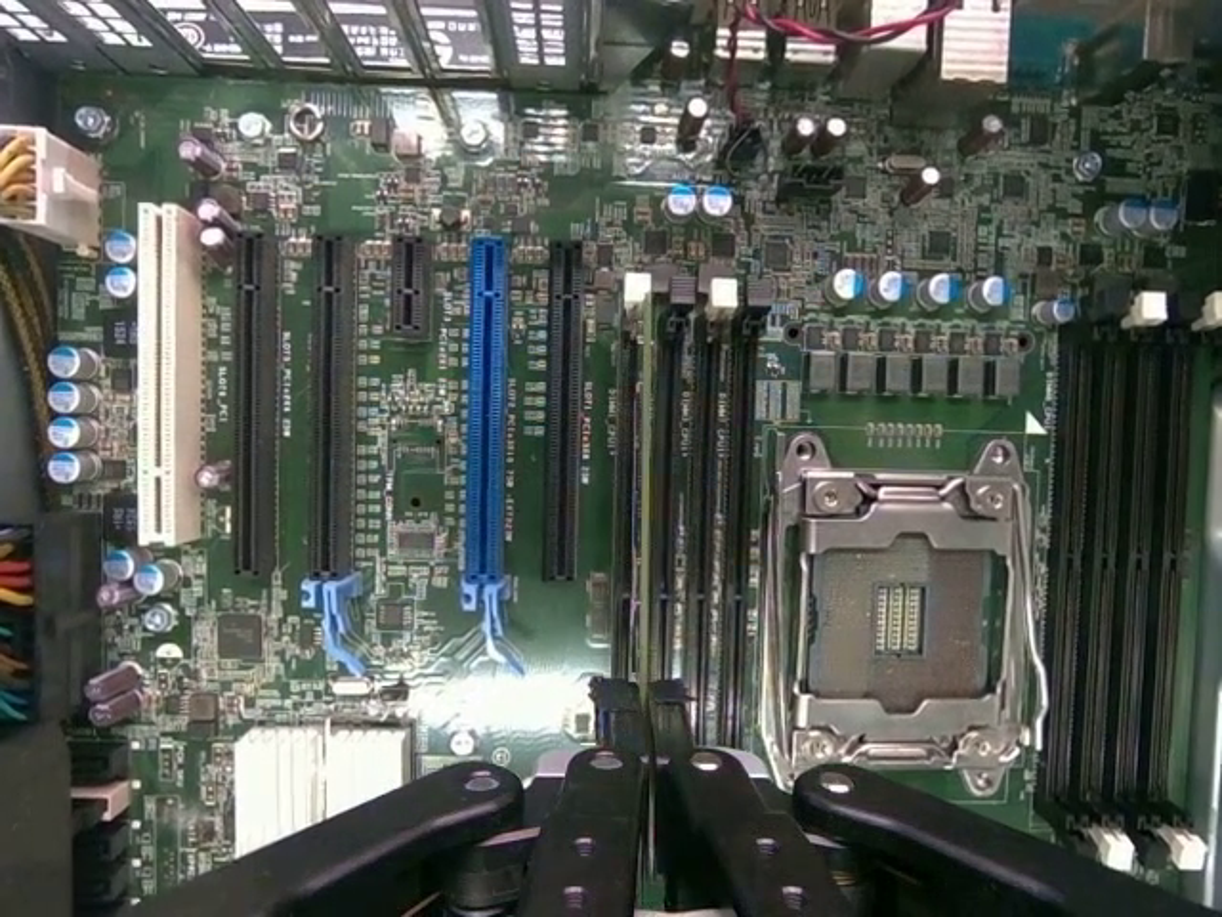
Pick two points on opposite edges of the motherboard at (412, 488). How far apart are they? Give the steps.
Physical span ~ 27.7 cm
Endpoints: (57, 484), (1054, 498)
Span in pixels = sqrt((1054 - 57)**2 + (498 - 484)**2) = 997 px
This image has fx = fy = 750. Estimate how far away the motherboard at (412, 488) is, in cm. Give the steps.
Depth = focal length * physical span / span in pixels = 750 * 27.7 / 997 = 20.8 cm
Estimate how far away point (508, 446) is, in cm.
20.7
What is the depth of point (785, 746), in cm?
21.2
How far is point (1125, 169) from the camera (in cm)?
21.3
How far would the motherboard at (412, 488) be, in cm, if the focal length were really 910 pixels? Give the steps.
Depth = focal length * physical span / span in pixels = 910 * 27.7 / 997 = 25.3 cm
